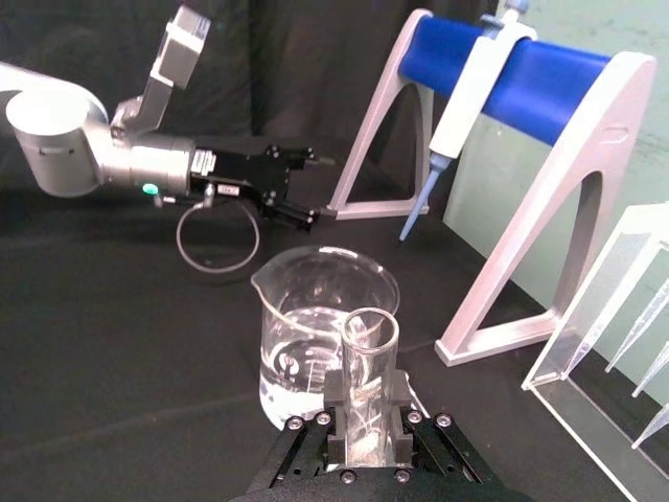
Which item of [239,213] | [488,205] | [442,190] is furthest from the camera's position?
[442,190]

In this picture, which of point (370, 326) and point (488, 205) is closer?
point (370, 326)

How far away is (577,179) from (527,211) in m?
0.042

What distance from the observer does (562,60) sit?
31.9 centimetres

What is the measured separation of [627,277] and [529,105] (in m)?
0.157

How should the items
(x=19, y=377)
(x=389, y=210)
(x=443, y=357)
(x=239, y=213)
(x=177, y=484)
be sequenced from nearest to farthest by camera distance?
(x=177, y=484)
(x=19, y=377)
(x=443, y=357)
(x=239, y=213)
(x=389, y=210)

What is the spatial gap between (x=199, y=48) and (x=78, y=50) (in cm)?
51.1

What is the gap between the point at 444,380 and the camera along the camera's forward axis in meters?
0.377

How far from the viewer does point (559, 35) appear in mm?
729

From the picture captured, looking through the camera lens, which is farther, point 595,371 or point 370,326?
point 595,371

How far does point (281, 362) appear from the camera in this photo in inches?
10.52

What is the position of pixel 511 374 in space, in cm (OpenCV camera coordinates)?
(17.0, 11.8, 39.1)

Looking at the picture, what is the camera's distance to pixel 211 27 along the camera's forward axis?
2.299 ft

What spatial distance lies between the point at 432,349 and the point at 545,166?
0.199 m

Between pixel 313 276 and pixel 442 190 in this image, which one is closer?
pixel 313 276

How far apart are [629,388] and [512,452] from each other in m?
0.162

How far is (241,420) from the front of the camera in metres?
0.316

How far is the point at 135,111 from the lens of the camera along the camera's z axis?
34.8 centimetres

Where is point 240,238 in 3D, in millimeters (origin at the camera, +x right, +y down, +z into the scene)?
(-117, -16, 518)

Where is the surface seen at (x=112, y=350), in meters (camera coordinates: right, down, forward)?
(-0.192, 0.086, 0.354)

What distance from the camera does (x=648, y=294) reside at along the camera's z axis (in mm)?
646

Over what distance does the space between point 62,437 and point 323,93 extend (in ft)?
2.449

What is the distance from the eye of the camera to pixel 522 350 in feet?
1.380
